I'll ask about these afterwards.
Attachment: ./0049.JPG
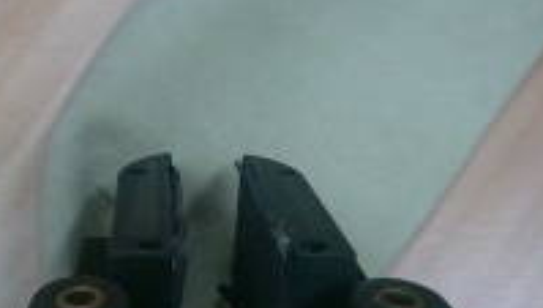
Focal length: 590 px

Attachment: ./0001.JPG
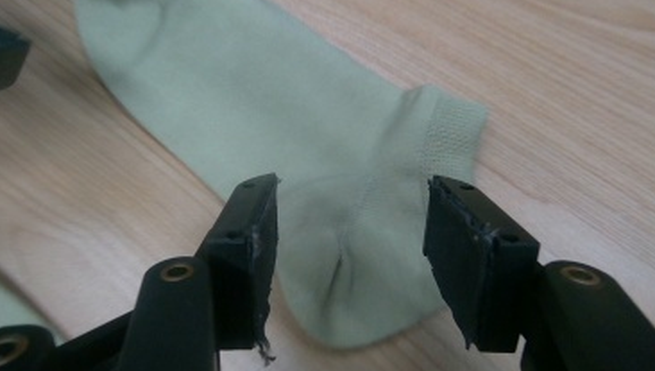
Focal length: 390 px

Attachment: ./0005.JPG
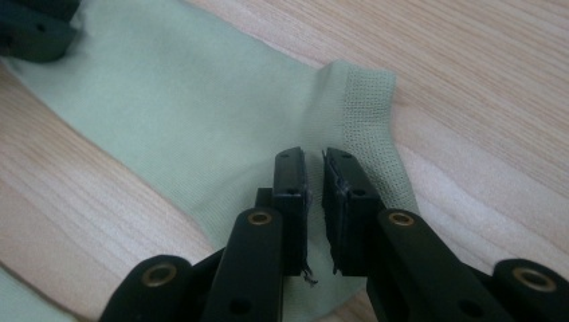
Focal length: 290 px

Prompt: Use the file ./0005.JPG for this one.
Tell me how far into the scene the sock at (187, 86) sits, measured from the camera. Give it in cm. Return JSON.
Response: {"value_cm": 10.1}

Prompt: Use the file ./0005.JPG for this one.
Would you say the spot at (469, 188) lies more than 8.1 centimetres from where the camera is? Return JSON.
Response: {"value": true}

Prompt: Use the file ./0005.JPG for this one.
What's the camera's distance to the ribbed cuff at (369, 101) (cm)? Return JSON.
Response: {"value_cm": 9.7}

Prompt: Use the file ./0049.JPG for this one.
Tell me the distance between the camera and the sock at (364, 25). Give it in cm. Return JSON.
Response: {"value_cm": 11.8}

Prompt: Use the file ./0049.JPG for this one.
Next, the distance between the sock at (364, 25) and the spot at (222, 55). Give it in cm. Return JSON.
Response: {"value_cm": 2.9}

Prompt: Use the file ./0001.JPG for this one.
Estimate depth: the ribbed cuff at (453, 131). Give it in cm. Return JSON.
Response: {"value_cm": 14.2}

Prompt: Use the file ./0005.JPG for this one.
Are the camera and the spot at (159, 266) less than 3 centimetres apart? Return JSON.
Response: {"value": false}

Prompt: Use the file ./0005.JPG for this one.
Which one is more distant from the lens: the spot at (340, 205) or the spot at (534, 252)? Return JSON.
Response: {"value": "spot at (534, 252)"}

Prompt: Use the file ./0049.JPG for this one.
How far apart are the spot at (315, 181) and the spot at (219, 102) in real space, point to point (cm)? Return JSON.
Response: {"value_cm": 2.1}

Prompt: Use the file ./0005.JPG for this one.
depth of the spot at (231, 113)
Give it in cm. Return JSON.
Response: {"value_cm": 9.9}

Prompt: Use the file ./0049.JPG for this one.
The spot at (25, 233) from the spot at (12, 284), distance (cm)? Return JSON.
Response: {"value_cm": 1.0}

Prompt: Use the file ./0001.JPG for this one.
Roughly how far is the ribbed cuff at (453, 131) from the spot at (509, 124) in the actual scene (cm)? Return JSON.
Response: {"value_cm": 2.8}

